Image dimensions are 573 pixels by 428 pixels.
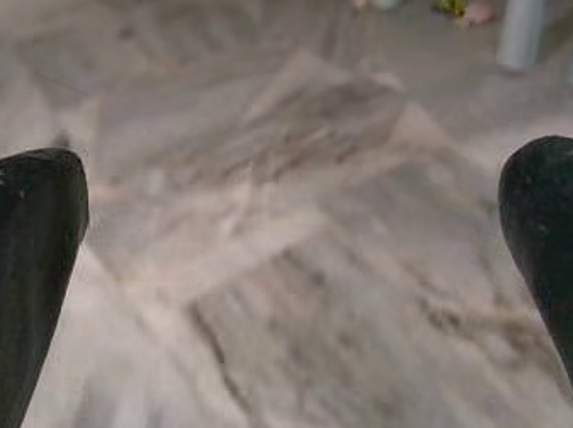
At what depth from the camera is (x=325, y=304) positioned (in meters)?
1.096

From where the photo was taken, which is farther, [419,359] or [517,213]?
[419,359]

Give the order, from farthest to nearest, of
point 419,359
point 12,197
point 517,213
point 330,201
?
point 330,201 → point 419,359 → point 517,213 → point 12,197

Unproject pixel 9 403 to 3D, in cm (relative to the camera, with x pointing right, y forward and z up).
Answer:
(-3.1, 7.9, -2.1)

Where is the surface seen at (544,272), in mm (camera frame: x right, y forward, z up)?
(32, 89, -7)

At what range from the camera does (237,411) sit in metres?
0.976

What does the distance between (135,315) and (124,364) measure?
0.090m

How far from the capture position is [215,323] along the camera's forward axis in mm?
1084

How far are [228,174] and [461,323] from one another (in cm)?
52.5

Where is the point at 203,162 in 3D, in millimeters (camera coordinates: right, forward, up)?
(-166, 1379, 104)

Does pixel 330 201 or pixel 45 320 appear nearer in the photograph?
pixel 45 320

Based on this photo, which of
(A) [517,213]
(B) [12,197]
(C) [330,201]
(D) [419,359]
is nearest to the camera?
(B) [12,197]

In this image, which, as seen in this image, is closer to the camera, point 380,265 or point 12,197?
point 12,197

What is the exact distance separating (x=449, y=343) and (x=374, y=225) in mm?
261

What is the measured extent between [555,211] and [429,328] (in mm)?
994

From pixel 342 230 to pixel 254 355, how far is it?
28.5 centimetres

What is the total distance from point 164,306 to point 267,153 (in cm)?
40.7

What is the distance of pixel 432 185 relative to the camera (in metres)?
1.279

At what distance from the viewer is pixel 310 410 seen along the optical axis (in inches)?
38.22

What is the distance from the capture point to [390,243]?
3.874 ft

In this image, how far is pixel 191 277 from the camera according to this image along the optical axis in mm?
1158

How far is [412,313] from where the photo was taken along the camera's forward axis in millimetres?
1071

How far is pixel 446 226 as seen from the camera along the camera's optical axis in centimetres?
119.9
